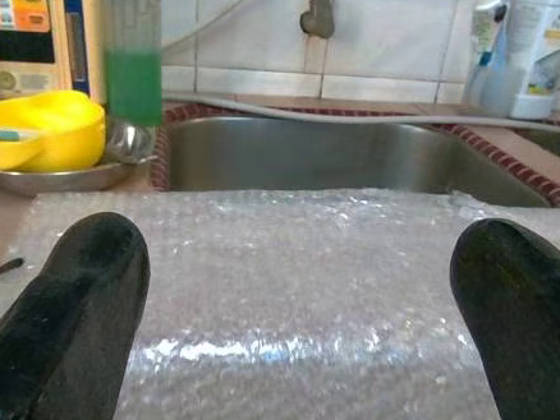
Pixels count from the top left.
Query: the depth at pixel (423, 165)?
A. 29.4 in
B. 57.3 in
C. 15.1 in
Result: A.
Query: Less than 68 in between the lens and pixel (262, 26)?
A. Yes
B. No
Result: A.
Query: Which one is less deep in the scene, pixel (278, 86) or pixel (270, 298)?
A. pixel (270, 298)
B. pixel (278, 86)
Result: A.
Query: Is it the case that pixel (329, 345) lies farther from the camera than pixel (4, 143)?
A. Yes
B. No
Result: B.
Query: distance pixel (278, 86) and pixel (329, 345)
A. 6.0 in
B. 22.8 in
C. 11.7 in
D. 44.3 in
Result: B.
